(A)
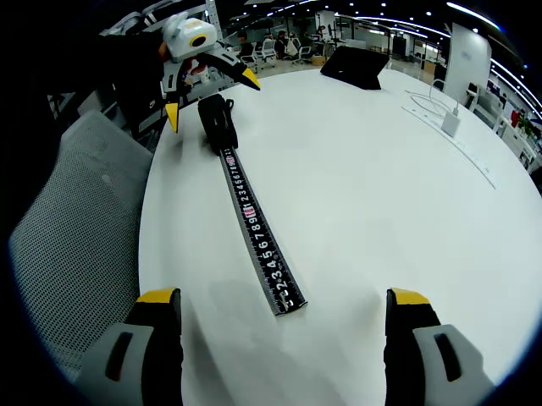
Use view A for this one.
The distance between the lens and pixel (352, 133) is 0.25 m.
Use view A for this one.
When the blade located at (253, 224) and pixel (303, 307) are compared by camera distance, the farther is the blade located at (253, 224).
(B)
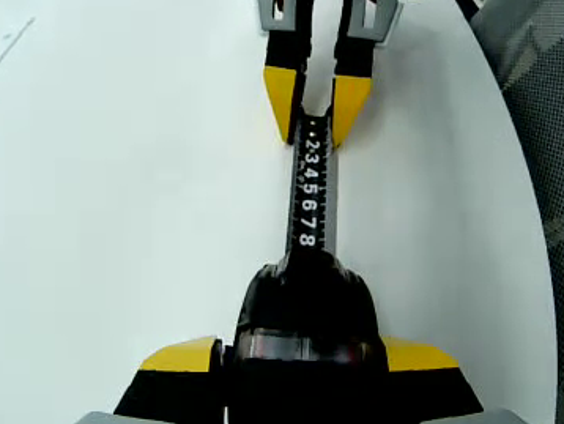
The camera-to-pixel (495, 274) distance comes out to 0.17 m.
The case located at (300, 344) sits 0.09 m from the camera.
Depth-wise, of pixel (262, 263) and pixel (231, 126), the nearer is pixel (262, 263).
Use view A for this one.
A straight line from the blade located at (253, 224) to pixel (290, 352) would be 0.12 m long.
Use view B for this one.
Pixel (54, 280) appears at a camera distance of 0.18 m.
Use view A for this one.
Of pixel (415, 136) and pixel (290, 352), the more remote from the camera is pixel (415, 136).
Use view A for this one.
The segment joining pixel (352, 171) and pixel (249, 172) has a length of 0.13 m.
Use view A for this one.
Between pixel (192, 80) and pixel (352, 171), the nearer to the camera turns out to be pixel (352, 171).
